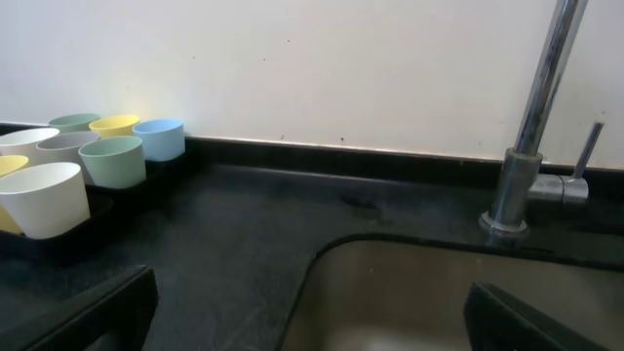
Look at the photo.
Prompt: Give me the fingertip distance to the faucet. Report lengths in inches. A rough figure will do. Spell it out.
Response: Fourteen inches

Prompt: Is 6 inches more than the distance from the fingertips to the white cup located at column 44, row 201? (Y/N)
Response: N

